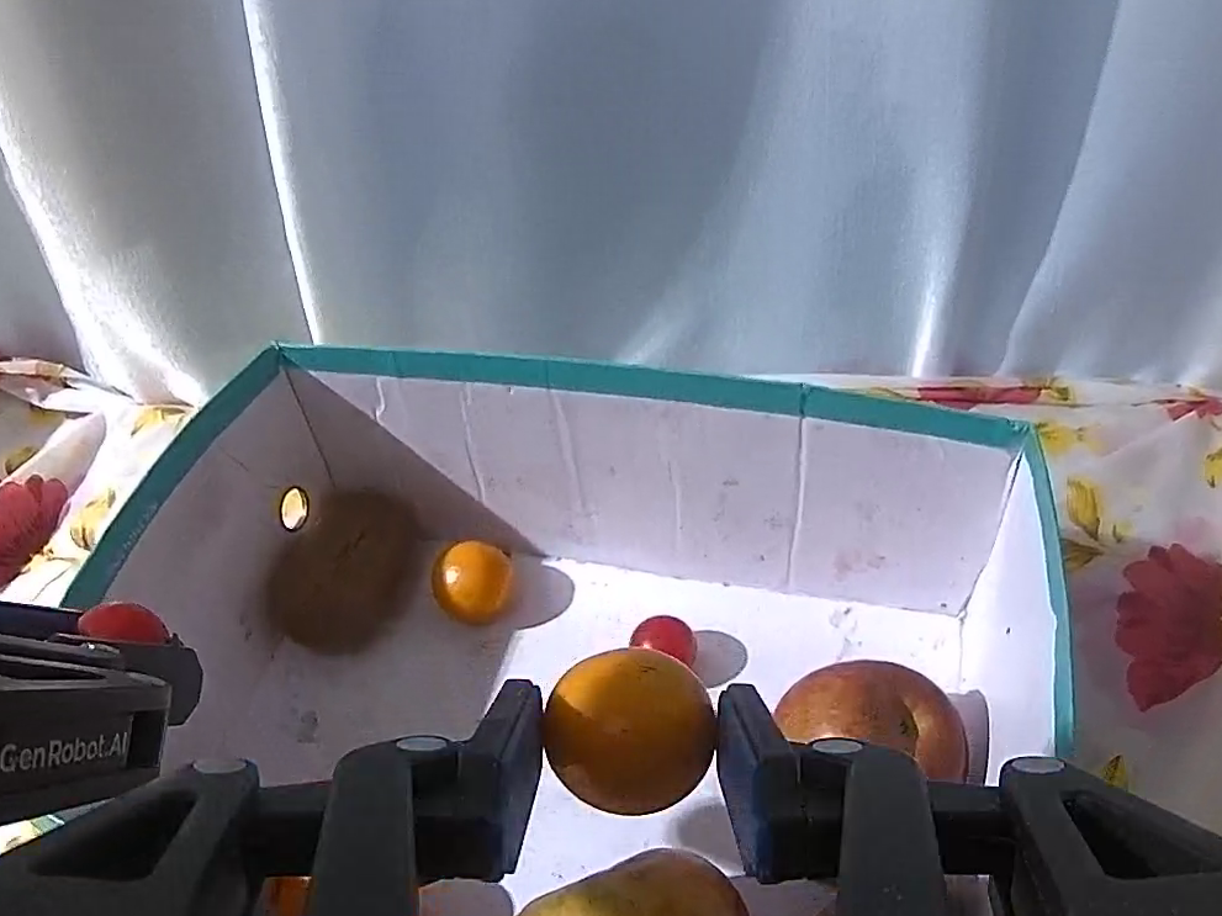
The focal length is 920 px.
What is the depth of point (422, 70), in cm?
33.5
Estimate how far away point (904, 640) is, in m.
0.350
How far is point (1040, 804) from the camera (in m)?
0.079
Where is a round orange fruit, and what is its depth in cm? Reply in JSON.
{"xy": [629, 732], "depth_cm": 12.9}
